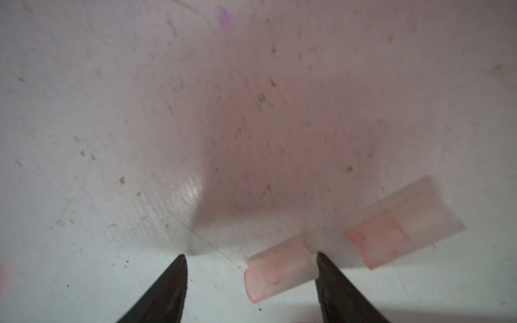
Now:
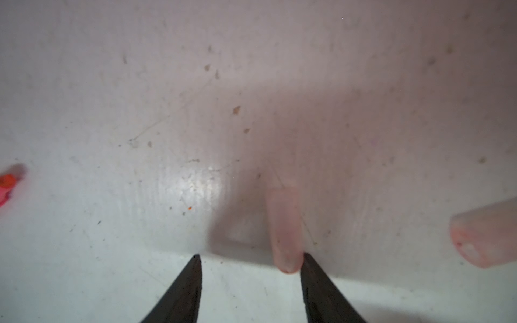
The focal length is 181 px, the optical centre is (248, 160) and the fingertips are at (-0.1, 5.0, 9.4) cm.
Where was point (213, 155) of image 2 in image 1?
[124, 218]
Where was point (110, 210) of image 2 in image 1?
[71, 275]
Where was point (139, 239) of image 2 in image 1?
[103, 292]
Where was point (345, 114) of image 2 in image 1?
[211, 160]
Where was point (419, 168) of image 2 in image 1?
[295, 189]
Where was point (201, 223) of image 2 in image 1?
[142, 270]
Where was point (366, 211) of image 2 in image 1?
[268, 233]
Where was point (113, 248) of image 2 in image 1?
[88, 302]
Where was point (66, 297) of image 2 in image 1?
out of view
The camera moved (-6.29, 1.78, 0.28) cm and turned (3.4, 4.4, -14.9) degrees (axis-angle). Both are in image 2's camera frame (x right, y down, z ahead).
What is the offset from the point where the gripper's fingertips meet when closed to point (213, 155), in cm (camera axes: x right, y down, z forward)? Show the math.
In image 1: (124, 218)
Lens distortion: small
With the camera's turn undone = (124, 218) rotated by (-3.4, -4.4, 14.9) degrees = (87, 195)
Parallax in x = 87 - 213 = -126 px
Pixels from centre = 87 - 248 = -161 px
Depth = (focal length * move right - pixels from centre * move ahead) / parallax = (181 * (-6.29) - (-161) * 0.28) / (-126) = (-1138.49 - (-45.08)) / (-126) = -1093.41 / (-126) = 8.7 cm
Right of the camera = (x - centre x) * depth / focal length = (213 - 248) * 8.7 / 181 = -1.7 cm
Down from the camera = (y - centre y) * depth / focal length = (155 - 160) * 8.7 / 181 = -0.2 cm
From the fingertips = (right, down, depth) - fingertips = (-1.7, -0.2, 8.7) - (-0.1, 5.0, 9.4) = (-1.6, -5.2, -0.7) cm
Is that point where the fingertips would close? no
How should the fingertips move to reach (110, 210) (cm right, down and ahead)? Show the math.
In image 1: (71, 275)
Lens distortion: small
With the camera's turn undone = (71, 275) rotated by (-3.4, -4.4, 14.9) degrees = (5, 243)
Parallax in x = 5 - 110 = -105 px
Pixels from centre = 5 - 248 = -243 px
Depth = (focal length * move right - pixels from centre * move ahead) / parallax = (181 * (-6.29) - (-243) * 0.28) / (-105) = (-1138.49 - (-68.04)) / (-105) = -1070.45 / (-105) = 10.2 cm
Right of the camera: about -7.7 cm
Down from the camera: about 2.6 cm
From the fingertips = (right, down, depth) - fingertips = (-7.7, 2.6, 10.2) - (-0.1, 5.0, 9.4) = (-7.6, -2.4, 0.8) cm
Is that point where the fingertips would close? no
